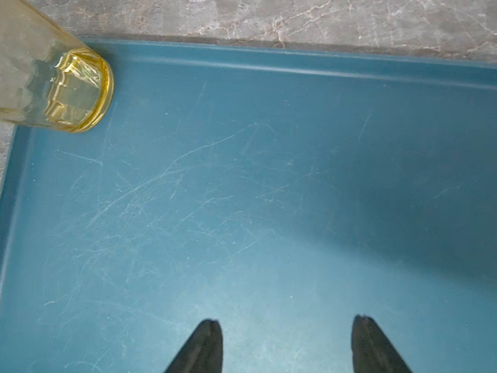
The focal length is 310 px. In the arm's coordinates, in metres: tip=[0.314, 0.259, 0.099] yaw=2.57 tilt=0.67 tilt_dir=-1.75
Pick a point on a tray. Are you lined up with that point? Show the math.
Tray: at (281, 191)
Spot straight below the gripper: (324, 275)
Gap right in the picture ≈ -0.025 m
Gap up in the picture ≈ 0.045 m
Picture right, in the arm's axes = (cos(yaw), sin(yaw)) = (cos(2.57), sin(2.57)) = (-0.841, 0.541)
Picture up, in the arm's axes = (-sin(yaw), cos(yaw)) = (-0.541, -0.841)
Move = gap right × picture right + gap up × picture up = -0.025 × (-0.841, 0.541) + 0.045 × (-0.541, -0.841) = (-0.003, -0.051) m
New position = tip + move = (0.314, 0.259) + (-0.003, -0.051) = (0.311, 0.208) m
Length of the move = √((-0.003)² + (-0.051)²) = 0.051 m
Lined up (within 0.02 m)? 0.051 ≥ 0.02, so no
